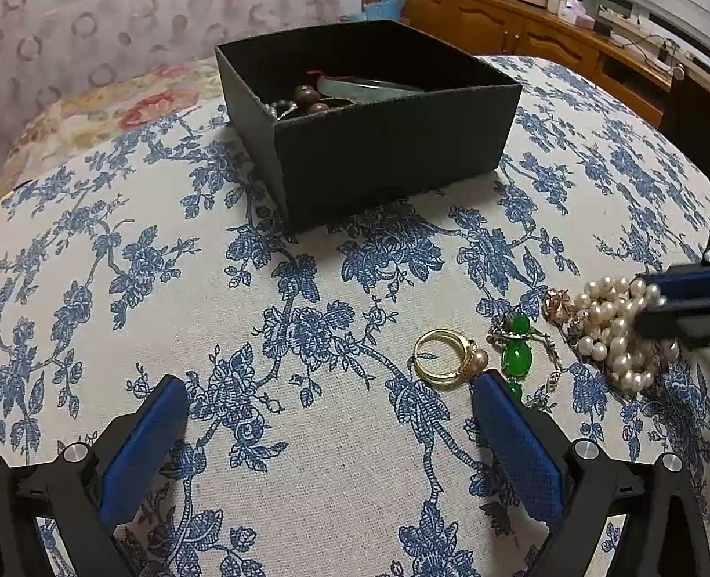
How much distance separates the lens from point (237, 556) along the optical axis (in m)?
0.083

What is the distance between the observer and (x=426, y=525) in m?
0.092

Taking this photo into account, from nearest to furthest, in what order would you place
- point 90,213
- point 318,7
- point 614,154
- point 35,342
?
point 35,342, point 90,213, point 614,154, point 318,7

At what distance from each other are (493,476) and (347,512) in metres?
0.049

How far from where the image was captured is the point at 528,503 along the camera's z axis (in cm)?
7.0

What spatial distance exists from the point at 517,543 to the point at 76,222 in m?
0.259

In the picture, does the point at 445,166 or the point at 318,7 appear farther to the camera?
the point at 318,7

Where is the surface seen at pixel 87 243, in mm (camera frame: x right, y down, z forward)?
(-142, -23, 150)

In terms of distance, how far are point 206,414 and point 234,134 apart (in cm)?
17.3

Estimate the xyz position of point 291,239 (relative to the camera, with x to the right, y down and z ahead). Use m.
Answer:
(-0.028, -0.021, 0.154)

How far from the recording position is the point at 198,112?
0.222 m

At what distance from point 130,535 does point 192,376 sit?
0.065 metres

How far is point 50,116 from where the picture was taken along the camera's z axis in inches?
29.33

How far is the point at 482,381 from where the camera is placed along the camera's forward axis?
0.355ft

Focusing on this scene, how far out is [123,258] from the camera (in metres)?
0.145

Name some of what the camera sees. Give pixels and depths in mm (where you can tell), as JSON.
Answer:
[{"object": "wooden sideboard", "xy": [564, 32], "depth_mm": 894}, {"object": "gold ring", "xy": [445, 354]}, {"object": "black jewelry box", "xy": [378, 125], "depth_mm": 126}, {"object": "green stone pendant", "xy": [517, 351], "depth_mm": 123}, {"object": "tablecloth", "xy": [274, 461], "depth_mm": 102}]

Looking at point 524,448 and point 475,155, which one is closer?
point 524,448

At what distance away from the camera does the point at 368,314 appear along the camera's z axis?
5.28 inches
